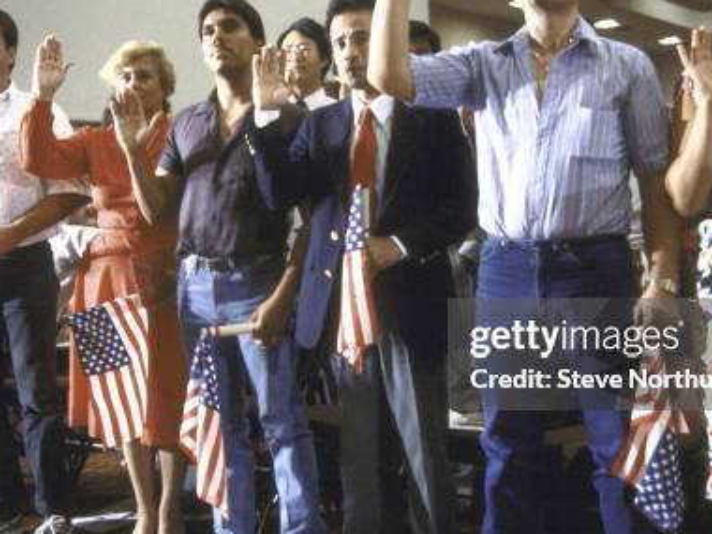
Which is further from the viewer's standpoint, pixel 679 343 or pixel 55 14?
pixel 55 14

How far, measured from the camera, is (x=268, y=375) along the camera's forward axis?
10.1ft

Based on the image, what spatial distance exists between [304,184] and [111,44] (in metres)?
2.03

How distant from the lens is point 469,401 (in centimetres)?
336

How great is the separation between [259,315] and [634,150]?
1051mm

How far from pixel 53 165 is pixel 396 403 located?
1338 mm

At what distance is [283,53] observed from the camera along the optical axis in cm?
350

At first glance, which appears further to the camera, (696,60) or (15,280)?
(15,280)

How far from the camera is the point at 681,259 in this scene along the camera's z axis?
2.51 meters

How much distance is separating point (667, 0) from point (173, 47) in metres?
2.03

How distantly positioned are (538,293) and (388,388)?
0.54m

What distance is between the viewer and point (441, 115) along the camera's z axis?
2.84 meters

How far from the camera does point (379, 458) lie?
285 cm

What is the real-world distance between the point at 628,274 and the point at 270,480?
163 centimetres

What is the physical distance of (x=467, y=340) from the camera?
2.74 m

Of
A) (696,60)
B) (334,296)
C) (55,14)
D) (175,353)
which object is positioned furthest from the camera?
(55,14)

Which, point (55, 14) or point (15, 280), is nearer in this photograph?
point (15, 280)

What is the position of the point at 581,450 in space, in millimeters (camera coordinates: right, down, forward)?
(571, 464, 3092)

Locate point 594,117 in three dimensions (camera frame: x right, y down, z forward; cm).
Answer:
(48, -30, 242)

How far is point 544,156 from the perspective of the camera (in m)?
2.44

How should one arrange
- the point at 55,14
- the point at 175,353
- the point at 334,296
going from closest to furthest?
the point at 334,296, the point at 175,353, the point at 55,14

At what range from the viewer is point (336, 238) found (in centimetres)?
286

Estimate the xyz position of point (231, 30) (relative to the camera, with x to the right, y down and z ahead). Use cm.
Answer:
(-33, -63, 322)
